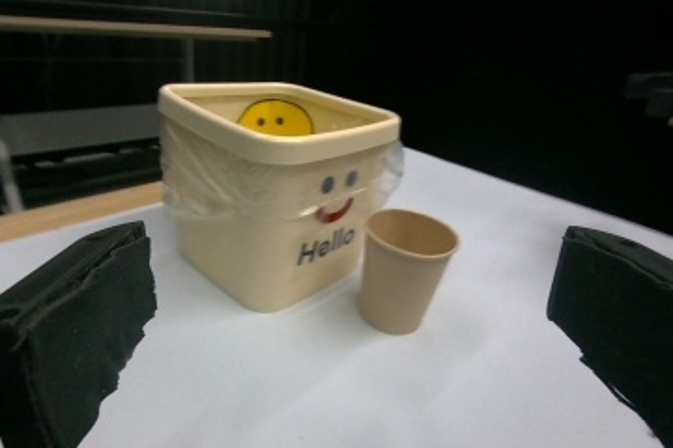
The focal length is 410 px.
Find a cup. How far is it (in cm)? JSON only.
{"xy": [404, 269], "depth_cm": 28.5}
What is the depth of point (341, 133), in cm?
28.7
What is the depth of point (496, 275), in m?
0.419
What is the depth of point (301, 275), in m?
0.331
